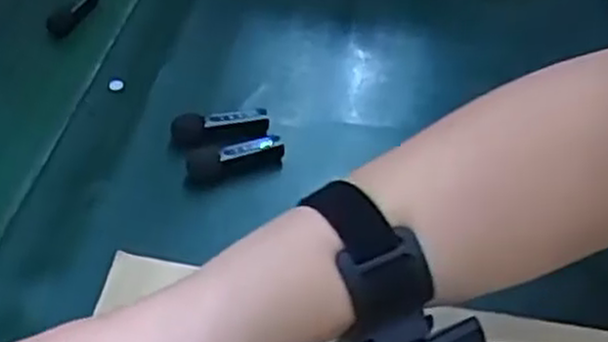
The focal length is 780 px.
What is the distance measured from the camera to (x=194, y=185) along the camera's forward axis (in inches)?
19.42

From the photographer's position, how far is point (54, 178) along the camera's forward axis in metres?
0.490

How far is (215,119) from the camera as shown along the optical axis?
0.522 m

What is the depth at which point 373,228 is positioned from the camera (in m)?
0.312

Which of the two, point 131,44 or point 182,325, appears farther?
point 131,44

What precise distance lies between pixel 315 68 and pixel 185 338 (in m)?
0.368

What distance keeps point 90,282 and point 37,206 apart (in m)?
0.069

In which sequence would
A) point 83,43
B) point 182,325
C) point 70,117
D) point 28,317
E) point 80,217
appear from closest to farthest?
point 182,325
point 28,317
point 80,217
point 70,117
point 83,43

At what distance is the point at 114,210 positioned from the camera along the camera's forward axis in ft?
1.588

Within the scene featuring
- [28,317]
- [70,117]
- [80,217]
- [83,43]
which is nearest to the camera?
[28,317]

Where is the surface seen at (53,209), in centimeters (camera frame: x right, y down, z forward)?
(-15.3, 2.4, 46.6)

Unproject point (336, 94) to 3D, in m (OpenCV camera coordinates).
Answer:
(0.024, -0.058, 0.592)

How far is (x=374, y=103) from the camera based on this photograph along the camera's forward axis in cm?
58.5

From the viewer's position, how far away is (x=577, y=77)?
353 mm

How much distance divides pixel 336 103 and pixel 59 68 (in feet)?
0.734

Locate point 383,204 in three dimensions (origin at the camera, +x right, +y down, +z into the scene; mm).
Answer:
(32, 14, 320)

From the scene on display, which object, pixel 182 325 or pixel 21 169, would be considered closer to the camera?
pixel 182 325

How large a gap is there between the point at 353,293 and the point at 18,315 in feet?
0.640

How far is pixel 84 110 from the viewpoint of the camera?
558 millimetres

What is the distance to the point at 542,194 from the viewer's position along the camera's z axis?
320 millimetres

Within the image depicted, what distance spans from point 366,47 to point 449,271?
1.166 ft

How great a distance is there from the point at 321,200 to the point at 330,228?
1.02 inches
